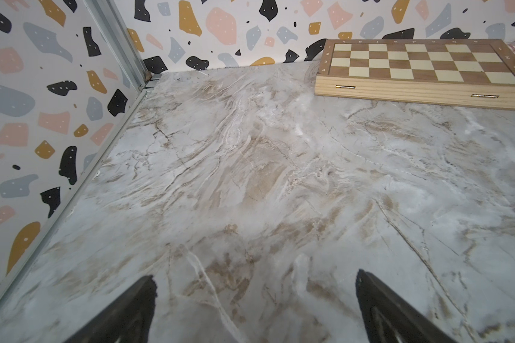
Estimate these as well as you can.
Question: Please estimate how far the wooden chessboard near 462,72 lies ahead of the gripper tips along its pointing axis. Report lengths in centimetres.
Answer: 21.1cm.

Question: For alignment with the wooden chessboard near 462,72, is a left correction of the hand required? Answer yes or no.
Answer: No.

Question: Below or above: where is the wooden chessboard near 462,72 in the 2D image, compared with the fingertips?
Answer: Above.

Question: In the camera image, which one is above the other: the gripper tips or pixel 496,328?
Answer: The gripper tips.

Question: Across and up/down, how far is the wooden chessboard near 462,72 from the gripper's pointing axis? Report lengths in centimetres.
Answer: Right: 25.4cm, then up: 7.5cm.

